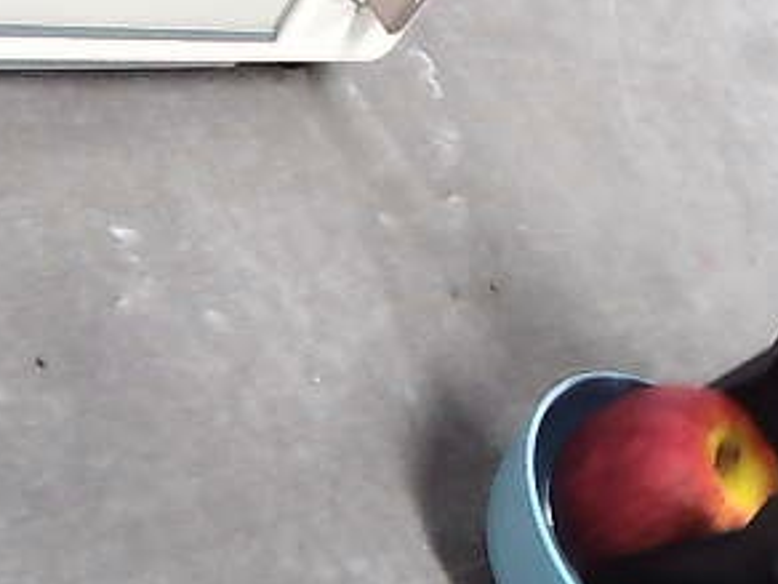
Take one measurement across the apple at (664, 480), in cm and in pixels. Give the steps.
Real size ≈ 5.2 cm
Edge pixels: (642, 391), (679, 541)
Size in pixels = sqrt((679 - 642)^2 + (541 - 391)^2) = 154 px
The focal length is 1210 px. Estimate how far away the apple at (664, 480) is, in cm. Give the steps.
Distance = focal length * real size / size in pixels = 1210 * 5.2 / 154 = 40.9 cm
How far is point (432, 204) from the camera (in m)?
0.54
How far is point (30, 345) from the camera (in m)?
0.39
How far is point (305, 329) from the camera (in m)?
0.46
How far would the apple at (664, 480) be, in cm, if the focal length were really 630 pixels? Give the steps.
Distance = focal length * real size / size in pixels = 630 * 5.2 / 154 = 21.3 cm
